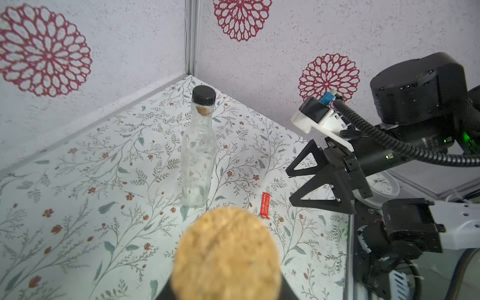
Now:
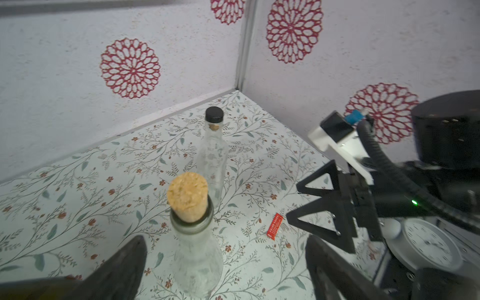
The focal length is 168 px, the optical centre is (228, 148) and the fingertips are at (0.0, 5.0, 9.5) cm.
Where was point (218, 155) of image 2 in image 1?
[209, 145]
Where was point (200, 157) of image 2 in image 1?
[185, 152]
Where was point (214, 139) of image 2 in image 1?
[202, 126]
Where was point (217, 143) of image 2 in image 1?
[206, 130]
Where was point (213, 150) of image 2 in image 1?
[202, 139]
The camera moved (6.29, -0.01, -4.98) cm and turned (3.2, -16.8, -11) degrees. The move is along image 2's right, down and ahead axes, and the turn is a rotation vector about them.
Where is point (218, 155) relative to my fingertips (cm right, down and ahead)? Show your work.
Same point in image 1: (209, 145)
Lens distortion: small
Without the rotation = (209, 145) rotated by (-3.2, 16.8, 11) degrees = (258, 156)
Parallax in x = 258 − 218 = 40 px
Pixels from centre = 258 − 228 = 30 px
Depth = (focal length × move right − pixels from centre × move ahead) / parallax = (168 × 6.29 − 30 × (-4.98)) / 40 = (1056.72 − (-149.4)) / 40 = 1206.12 / 40 = 30.2 cm
Right of the camera = (x − centre x) × depth / focal length = (218 − 228) × 30.2 / 168 = -1.8 cm
Down from the camera = (y − centre y) × depth / focal length = (155 − 148) × 30.2 / 168 = 1.3 cm
From the fingertips = (right, down, depth) − fingertips = (-1.8, 1.3, 30.2) − (0.0, 5.0, 9.5) = (-1.8, -3.7, 20.7) cm
Is that point where the fingertips would close? no
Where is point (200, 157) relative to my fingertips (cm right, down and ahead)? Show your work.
Same point in image 1: (185, 152)
Lens distortion: small
Without the rotation = (185, 152) rotated by (-3.2, 16.8, 11) degrees = (234, 158)
Parallax in x = 234 − 200 = 34 px
Pixels from centre = 234 − 228 = 6 px
Depth = (focal length × move right − pixels from centre × move ahead) / parallax = (168 × 6.29 − 6 × (-4.98)) / 34 = (1056.72 − (-29.88)) / 34 = 1086.6 / 34 = 32.0 cm
Right of the camera = (x − centre x) × depth / focal length = (200 − 228) × 32.0 / 168 = -5.3 cm
Down from the camera = (y − centre y) × depth / focal length = (157 − 148) × 32.0 / 168 = 1.7 cm
From the fingertips = (right, down, depth) − fingertips = (-5.3, 1.7, 32.0) − (0.0, 5.0, 9.5) = (-5.3, -3.3, 22.5) cm
Is that point where the fingertips would close? no
